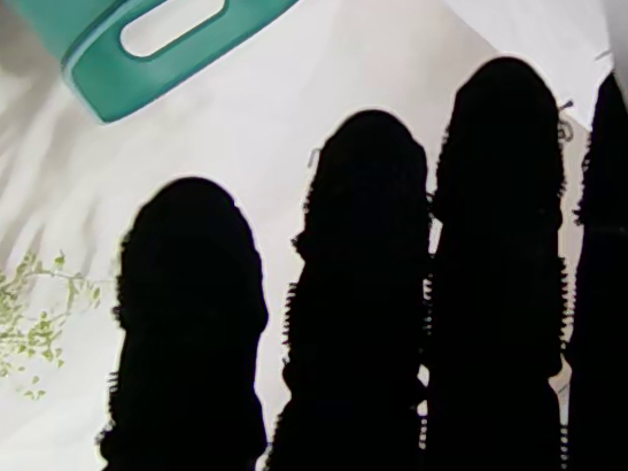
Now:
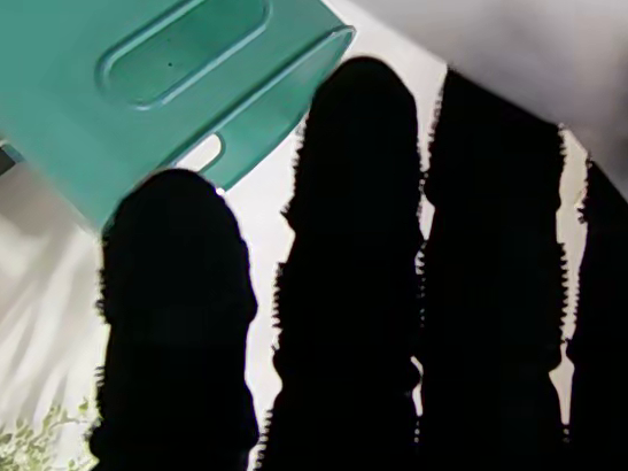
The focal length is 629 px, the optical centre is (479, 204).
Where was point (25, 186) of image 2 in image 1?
[8, 21]
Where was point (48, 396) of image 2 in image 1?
[23, 244]
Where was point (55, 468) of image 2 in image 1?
[26, 317]
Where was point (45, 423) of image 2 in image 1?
[18, 271]
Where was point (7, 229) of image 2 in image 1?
out of view
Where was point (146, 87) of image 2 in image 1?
out of view
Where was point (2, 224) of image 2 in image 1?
out of view
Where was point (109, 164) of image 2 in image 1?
out of view
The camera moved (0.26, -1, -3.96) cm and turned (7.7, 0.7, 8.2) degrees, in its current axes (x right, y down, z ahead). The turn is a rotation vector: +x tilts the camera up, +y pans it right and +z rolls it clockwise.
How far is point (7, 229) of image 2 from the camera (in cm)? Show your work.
In image 1: out of view, so can't triangulate
Estimated depth ≈ 54.0 cm
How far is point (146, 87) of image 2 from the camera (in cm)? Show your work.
In image 1: out of view, so can't triangulate
Estimated depth ≈ 26.5 cm
